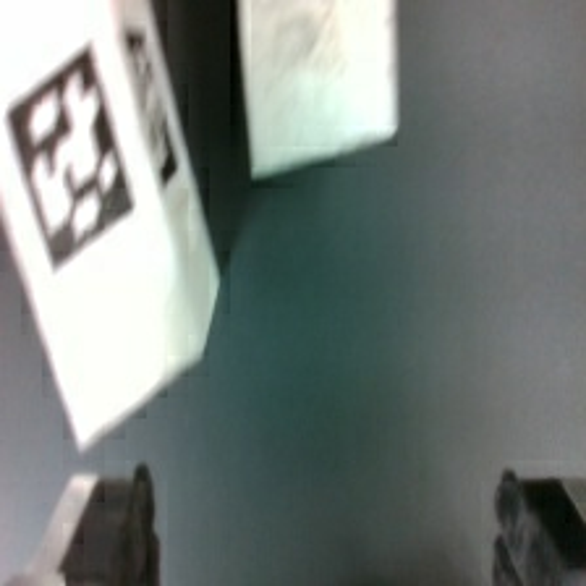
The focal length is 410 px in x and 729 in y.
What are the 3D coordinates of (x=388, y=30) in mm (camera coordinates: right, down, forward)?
(18, -29, 84)

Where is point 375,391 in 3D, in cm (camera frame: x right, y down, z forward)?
(2.5, 1.8, 13.0)

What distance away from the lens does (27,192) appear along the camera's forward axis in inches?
3.29

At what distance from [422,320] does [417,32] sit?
47 millimetres

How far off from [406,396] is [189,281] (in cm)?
7.2

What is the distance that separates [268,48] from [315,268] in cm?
4.7

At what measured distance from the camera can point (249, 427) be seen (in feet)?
0.42

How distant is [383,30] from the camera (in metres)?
0.08

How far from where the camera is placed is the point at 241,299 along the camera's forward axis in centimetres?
12.2

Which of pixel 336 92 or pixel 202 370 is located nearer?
pixel 336 92

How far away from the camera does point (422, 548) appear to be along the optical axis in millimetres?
140

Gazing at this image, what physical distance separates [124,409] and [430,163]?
89mm

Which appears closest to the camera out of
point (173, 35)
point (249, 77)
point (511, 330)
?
point (249, 77)

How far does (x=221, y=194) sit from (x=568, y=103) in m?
0.10

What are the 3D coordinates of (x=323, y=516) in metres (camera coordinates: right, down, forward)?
(0.008, 0.042, 0.136)

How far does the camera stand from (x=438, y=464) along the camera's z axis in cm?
13.6

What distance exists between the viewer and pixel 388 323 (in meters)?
0.13

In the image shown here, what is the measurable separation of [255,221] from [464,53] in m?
0.06

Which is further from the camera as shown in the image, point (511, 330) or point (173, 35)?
point (511, 330)

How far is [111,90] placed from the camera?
0.271 ft

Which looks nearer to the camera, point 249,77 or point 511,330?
point 249,77

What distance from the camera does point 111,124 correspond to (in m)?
0.08

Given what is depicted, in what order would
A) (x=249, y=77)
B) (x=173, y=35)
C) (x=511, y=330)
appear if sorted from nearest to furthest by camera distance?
(x=249, y=77)
(x=173, y=35)
(x=511, y=330)
